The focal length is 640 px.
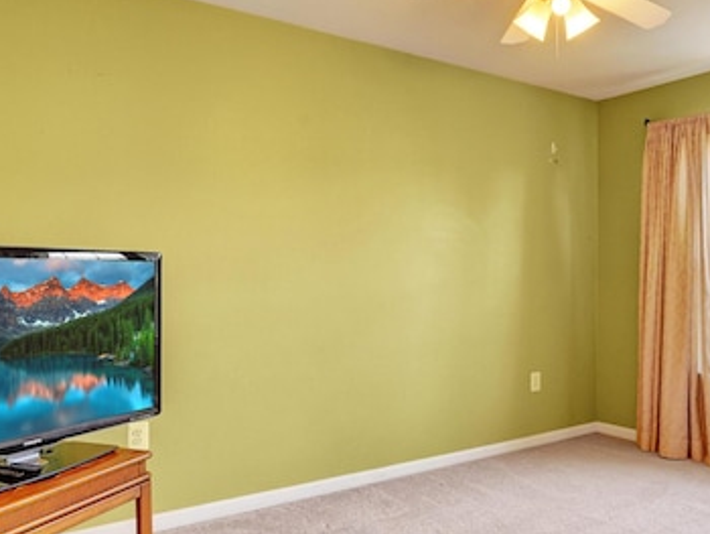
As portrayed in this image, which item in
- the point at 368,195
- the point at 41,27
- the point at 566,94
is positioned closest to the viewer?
the point at 41,27

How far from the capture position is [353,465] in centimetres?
361

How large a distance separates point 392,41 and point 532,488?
2622mm

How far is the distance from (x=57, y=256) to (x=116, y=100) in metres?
0.97

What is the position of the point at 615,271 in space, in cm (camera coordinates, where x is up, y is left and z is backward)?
(-3, -193, -457)

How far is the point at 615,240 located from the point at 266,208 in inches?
105

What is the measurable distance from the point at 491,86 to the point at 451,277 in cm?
130

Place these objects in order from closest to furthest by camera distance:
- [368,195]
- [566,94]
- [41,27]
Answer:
1. [41,27]
2. [368,195]
3. [566,94]

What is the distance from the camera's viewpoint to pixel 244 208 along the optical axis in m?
3.30

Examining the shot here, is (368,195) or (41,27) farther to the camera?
(368,195)

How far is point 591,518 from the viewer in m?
3.01

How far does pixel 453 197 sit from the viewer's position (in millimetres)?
4008

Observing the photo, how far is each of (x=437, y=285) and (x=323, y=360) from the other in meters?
0.88

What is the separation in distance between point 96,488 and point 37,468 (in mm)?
202

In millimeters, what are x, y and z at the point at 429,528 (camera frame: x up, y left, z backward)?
(-1222, -355, -2962)

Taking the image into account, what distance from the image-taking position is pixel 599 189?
469cm

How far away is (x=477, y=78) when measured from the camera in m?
4.12

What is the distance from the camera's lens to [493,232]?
418cm

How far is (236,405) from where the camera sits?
10.7 feet

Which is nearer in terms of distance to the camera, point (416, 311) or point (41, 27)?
point (41, 27)

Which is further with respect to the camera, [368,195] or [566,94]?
[566,94]

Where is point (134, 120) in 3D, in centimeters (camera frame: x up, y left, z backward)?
(66, 98, -305)

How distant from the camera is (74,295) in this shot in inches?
93.8
